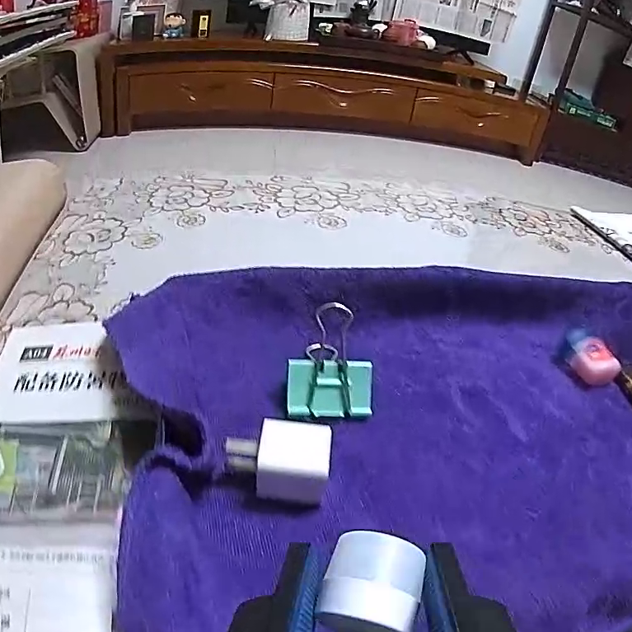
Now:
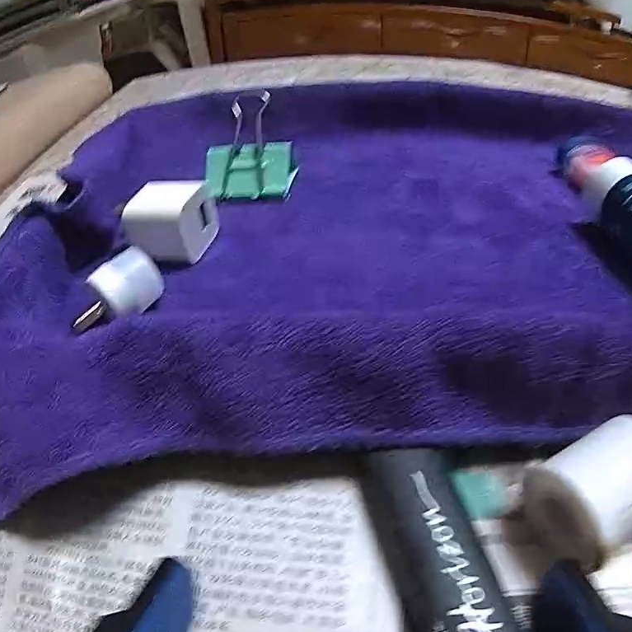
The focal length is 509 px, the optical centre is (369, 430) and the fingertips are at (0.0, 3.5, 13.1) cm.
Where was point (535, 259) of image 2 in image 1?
[570, 469]
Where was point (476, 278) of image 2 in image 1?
[542, 501]
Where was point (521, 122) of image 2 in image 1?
[520, 304]
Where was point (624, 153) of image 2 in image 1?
[603, 333]
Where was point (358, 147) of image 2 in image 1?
[395, 339]
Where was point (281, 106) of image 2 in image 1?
[324, 295]
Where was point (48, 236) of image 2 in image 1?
[180, 491]
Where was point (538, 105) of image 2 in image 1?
[532, 288]
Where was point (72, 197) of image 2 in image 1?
[197, 449]
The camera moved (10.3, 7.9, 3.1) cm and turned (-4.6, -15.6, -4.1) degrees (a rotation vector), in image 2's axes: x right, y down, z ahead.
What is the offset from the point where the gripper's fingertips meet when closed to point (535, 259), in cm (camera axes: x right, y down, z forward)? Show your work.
In image 1: (570, 469)
Lens distortion: large, but it mostly cancels out here
Corrected for the turn = (570, 469) rotated by (4.6, 15.6, 4.1) degrees = (751, 453)
Parallax in x = 751 - 535 = 216 px
Pixels from centre = 751 - 369 = 382 px
Depth = (focal length · move right - pixels from centre · move ahead) / parallax = (509 · 10.3 - 382 · 3.1) / 216 = (5242.7 - 1184.2) / 216 = 4058.5 / 216 = 18.8 cm
Right of the camera ≈ 6.6 cm
Down from the camera ≈ -6.8 cm
From the fingertips = (right, down, depth) - fingertips = (6.6, -6.8, 18.8) - (0.0, 3.5, 13.1) = (6.6, -10.3, 5.7) cm
Is that point where the fingertips would close? no
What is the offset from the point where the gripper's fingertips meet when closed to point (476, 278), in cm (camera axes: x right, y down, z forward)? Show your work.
In image 1: (542, 501)
Lens distortion: small
Corrected for the turn = (542, 501) rotated by (4.6, 15.6, 4.1) degrees = (709, 486)
Parallax in x = 709 - 476 = 233 px
Pixels from centre = 709 - 369 = 340 px
Depth = (focal length · move right - pixels from centre · move ahead) / parallax = (509 · 10.3 - 340 · 3.1) / 233 = (5242.7 - 1054) / 233 = 4188.7 / 233 = 18.0 cm
Right of the camera ≈ 4.0 cm
Down from the camera ≈ -5.6 cm
From the fingertips = (right, down, depth) - fingertips = (4.0, -5.6, 18.0) - (0.0, 3.5, 13.1) = (4.0, -9.1, 4.9) cm
Is that point where the fingertips would close? no
